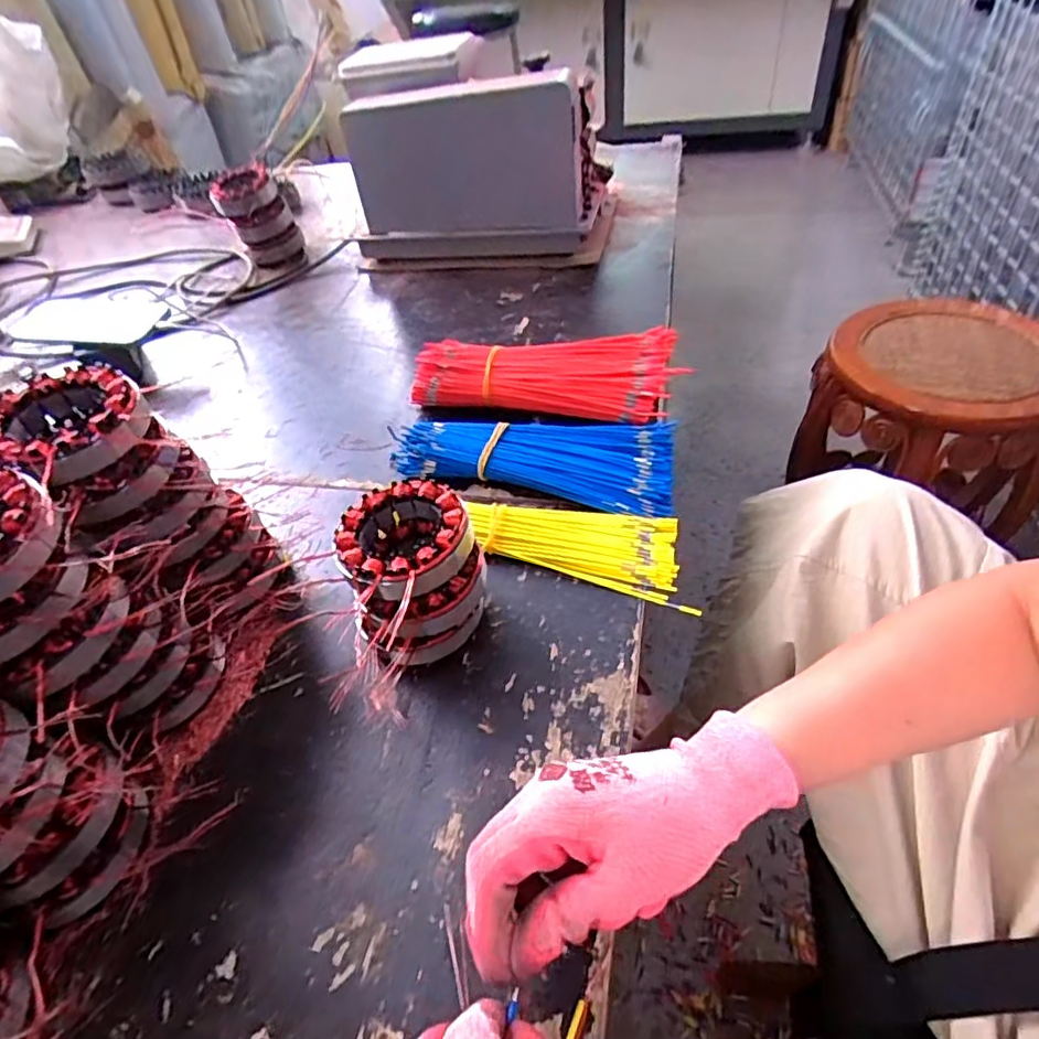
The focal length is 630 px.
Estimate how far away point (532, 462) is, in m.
0.54
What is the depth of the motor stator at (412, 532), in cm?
41.4
